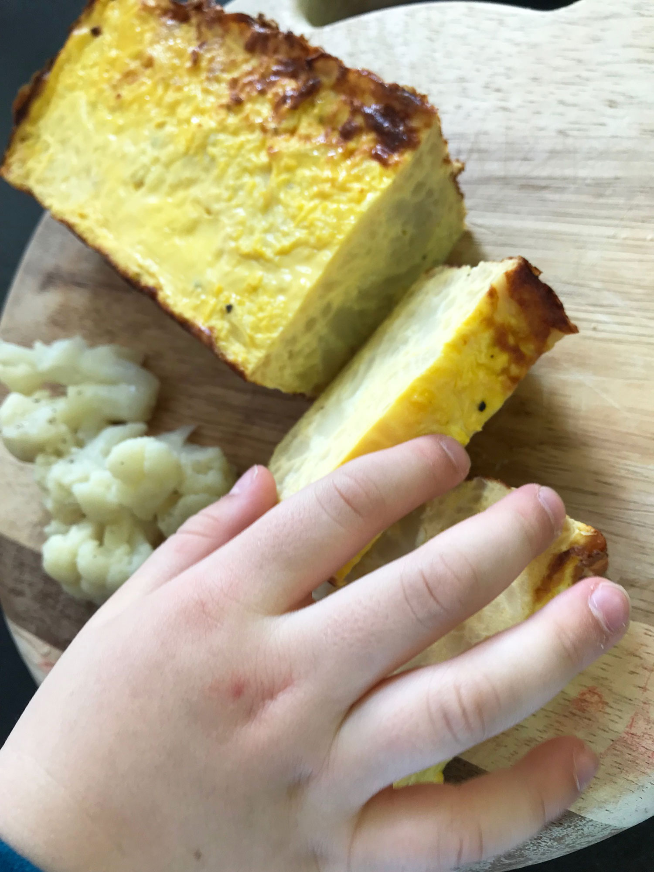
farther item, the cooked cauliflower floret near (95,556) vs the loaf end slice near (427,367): cooked cauliflower floret
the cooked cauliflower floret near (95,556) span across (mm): 25
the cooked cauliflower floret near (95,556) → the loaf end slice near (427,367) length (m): 0.090
